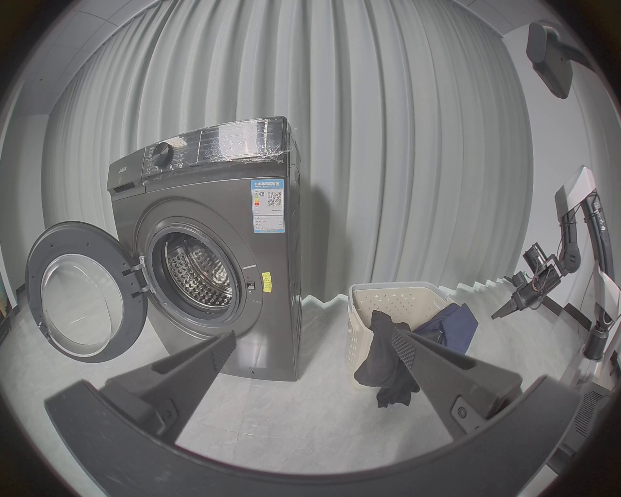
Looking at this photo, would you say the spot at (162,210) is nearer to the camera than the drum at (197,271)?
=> Yes.
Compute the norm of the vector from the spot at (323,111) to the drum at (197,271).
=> 95.6 centimeters.
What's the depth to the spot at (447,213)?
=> 87.7 centimeters.
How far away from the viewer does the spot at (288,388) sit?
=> 53.2 centimeters.
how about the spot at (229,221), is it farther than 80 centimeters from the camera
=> No.
